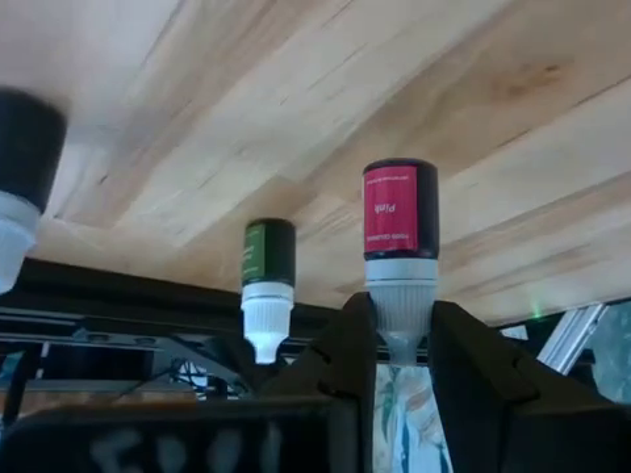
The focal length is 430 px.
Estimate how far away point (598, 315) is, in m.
0.316
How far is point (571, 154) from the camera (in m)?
0.128
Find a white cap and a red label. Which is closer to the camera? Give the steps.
White cap: at (266, 296), depth ≈ 14.3 cm
Red label: at (388, 181), depth ≈ 9.8 cm
Comparison: 9.8 < 14.3
Closer to the camera: red label
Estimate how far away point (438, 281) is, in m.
0.241
